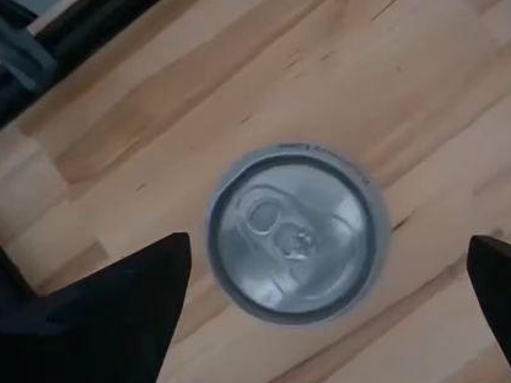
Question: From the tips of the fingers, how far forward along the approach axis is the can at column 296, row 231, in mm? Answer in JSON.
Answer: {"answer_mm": 6}

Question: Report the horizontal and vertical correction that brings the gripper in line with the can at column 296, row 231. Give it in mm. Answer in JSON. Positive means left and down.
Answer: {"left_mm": 12, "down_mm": -5}

